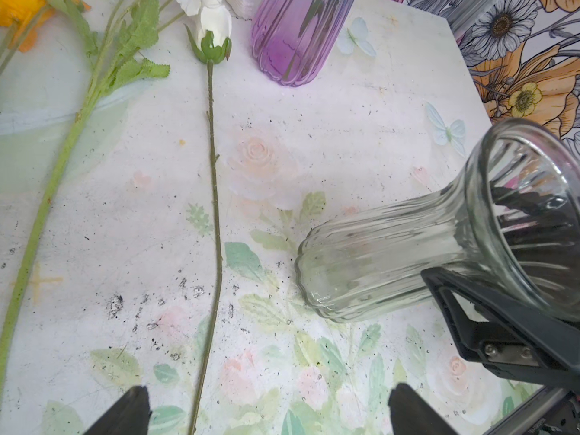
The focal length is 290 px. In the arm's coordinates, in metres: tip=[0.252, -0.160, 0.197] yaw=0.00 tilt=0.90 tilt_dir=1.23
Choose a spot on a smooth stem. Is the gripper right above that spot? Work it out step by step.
Smooth stem: at (213, 157)
Going straight down, the gripper lands at: (185, 374)
Gap right in the picture ≈ 0.009 m
Gap up in the picture ≈ 0.205 m
Picture right, in the arm's axes = (cos(yaw), sin(yaw)) = (cos(0.00), sin(0.00)) = (1.000, 0.000)
Picture up, in the arm's axes = (-sin(yaw), cos(yaw)) = (0.000, 1.000)
Move = gap right · picture right + gap up · picture up = 0.009 · (1.000, 0.000) + 0.205 · (0.000, 1.000) = (0.009, 0.205) m
Goal = tip + move = (0.252, -0.160) + (0.009, 0.205) = (0.261, 0.045) m
Distance to move = √(0.009² + 0.205²) = 0.205 m
Lined up (within 0.02 m)? 0.205 ≥ 0.02, so no
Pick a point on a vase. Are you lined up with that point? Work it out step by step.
Vase: at (300, 15)
Going straight down, the gripper lands at: (185, 374)
Gap right in the picture ≈ 0.079 m
Gap up in the picture ≈ 0.348 m
Picture right, in the arm's axes = (cos(yaw), sin(yaw)) = (cos(0.00), sin(0.00)) = (1.000, 0.000)
Picture up, in the arm's axes = (-sin(yaw), cos(yaw)) = (0.000, 1.000)
Move = gap right · picture right + gap up · picture up = 0.079 · (1.000, 0.000) + 0.348 · (0.000, 1.000) = (0.079, 0.348) m
Goal = tip + move = (0.252, -0.160) + (0.079, 0.348) = (0.331, 0.188) m
Distance to move = √(0.079² + 0.348²) = 0.357 m
Lined up (within 0.02 m)? 0.357 ≥ 0.02, so no
